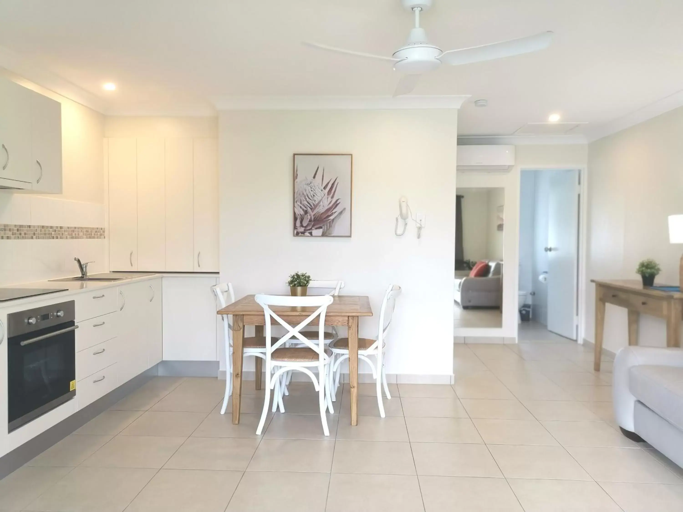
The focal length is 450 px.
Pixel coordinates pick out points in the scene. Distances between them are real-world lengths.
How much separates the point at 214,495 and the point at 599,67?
348cm

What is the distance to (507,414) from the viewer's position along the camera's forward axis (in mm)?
3182

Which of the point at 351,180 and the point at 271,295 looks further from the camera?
the point at 351,180

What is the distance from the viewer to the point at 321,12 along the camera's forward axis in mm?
2314

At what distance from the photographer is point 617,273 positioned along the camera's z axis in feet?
15.0

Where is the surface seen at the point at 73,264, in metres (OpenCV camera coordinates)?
(-2.21, 0.07, 3.71)

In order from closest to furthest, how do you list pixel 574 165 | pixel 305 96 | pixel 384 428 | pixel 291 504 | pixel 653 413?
pixel 291 504, pixel 653 413, pixel 384 428, pixel 305 96, pixel 574 165

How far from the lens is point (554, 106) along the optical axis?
3.96 m

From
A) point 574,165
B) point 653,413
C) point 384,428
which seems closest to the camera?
point 653,413

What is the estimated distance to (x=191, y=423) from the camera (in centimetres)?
301

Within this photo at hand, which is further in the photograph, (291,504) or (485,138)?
(485,138)

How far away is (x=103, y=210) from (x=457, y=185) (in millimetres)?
3830

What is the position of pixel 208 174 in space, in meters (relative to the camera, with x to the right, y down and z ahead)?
(-1.22, -0.75, 4.15)

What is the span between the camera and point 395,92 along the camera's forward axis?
9.07 feet

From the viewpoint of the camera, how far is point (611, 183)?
15.4ft

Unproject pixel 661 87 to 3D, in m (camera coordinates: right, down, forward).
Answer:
(2.44, -1.28, 3.44)

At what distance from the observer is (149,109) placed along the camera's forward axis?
13.4 ft

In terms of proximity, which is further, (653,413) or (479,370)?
(479,370)

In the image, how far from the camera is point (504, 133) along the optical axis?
199 inches

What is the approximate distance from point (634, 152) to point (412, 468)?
3712 millimetres

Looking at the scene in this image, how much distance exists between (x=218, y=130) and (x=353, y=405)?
269cm

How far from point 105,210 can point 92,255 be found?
46 centimetres

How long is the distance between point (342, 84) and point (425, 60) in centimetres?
139
